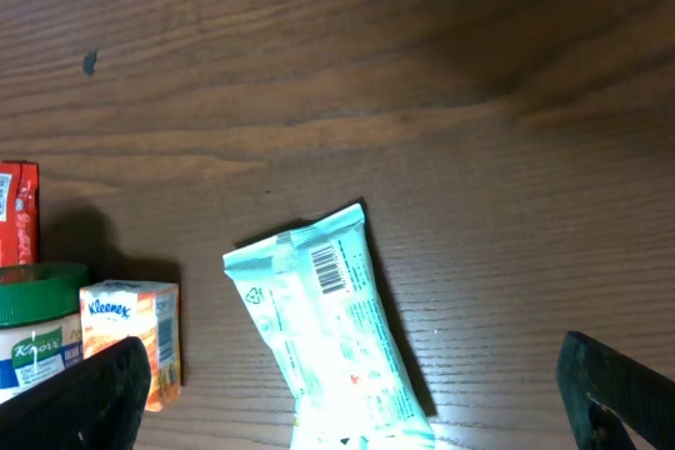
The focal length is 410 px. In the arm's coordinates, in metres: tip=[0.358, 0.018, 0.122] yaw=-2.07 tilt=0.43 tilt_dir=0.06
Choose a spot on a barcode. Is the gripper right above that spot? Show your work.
Barcode: at (323, 256)
Where the gripper would land: (403, 272)
Gap right in the image ≈ -0.041 m
Gap up in the image ≈ 0.010 m
Image right, in the arm's axes = (cos(yaw), sin(yaw)) = (cos(-2.07), sin(-2.07)) = (-0.479, -0.878)
Image up, in the arm's axes = (-sin(yaw), cos(yaw)) = (0.878, -0.479)
Move = gap right × image right + gap up × image up = -0.041 × (-0.479, -0.878) + 0.010 × (0.878, -0.479) = (0.028, 0.031) m
Goal = tip + move = (0.358, 0.018) + (0.028, 0.031) = (0.386, 0.049) m
Distance to move = √(0.028² + 0.031²) = 0.042 m
Lined up (within 0.02 m)? 0.042 ≥ 0.02, so no
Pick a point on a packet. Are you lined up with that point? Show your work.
Packet: at (301, 274)
Where the gripper would land: (403, 272)
Gap right in the image ≈ -0.051 m
Gap up in the image ≈ 0.000 m
Image right, in the arm's axes = (cos(yaw), sin(yaw)) = (cos(-2.07), sin(-2.07)) = (-0.479, -0.878)
Image up, in the arm's axes = (-sin(yaw), cos(yaw)) = (0.878, -0.479)
Move = gap right × image right + gap up × image up = -0.051 × (-0.479, -0.878) + 0.000 × (0.878, -0.479) = (0.024, 0.045) m
Goal = tip + move = (0.358, 0.018) + (0.024, 0.045) = (0.382, 0.063) m
Distance to move = √(0.024² + 0.045²) = 0.051 m
Lined up (within 0.02 m)? 0.051 ≥ 0.02, so no
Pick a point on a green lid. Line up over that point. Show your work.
Green lid: at (15, 295)
Where the gripper would land: (403, 272)
Gap right in the image ≈ -0.208 m
Gap up in the image ≈ -0.014 m
Image right, in the arm's axes = (cos(yaw), sin(yaw)) = (cos(-2.07), sin(-2.07)) = (-0.479, -0.878)
Image up, in the arm's axes = (-sin(yaw), cos(yaw)) = (0.878, -0.479)
Move = gap right × image right + gap up × image up = -0.208 × (-0.479, -0.878) + (-0.014) × (0.878, -0.479) = (0.087, 0.189) m
Goal = tip + move = (0.358, 0.018) + (0.087, 0.189) = (0.445, 0.207) m
Distance to move = √(0.087² + 0.189²) = 0.208 m
Already lined up (within 0.02 m)? 0.208 ≥ 0.02, so no
